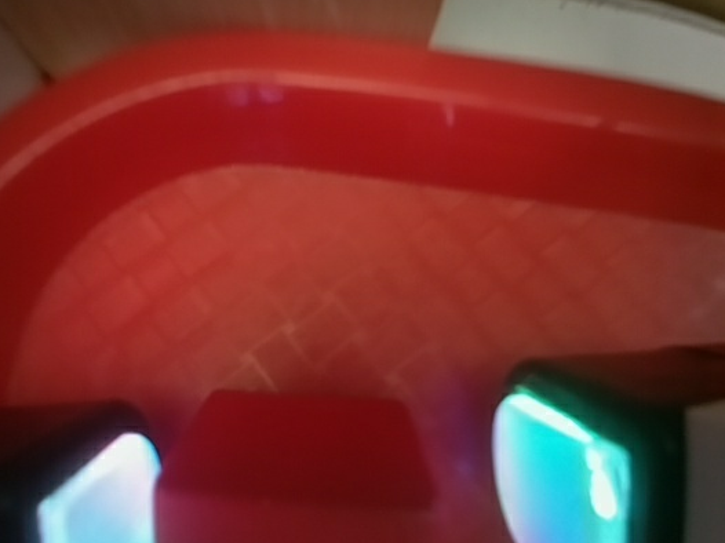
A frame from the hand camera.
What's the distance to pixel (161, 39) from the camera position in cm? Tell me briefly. It's about 7.7 cm away.
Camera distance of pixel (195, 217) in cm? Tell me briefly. I'd say 7.9 cm.
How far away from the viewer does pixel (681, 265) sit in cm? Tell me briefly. About 8.2 cm from the camera.
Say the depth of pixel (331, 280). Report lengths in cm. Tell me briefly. Maybe 7.8 cm.
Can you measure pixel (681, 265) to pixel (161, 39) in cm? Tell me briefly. The distance is about 10.2 cm.
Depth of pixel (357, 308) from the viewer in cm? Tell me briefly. It's about 7.7 cm away.
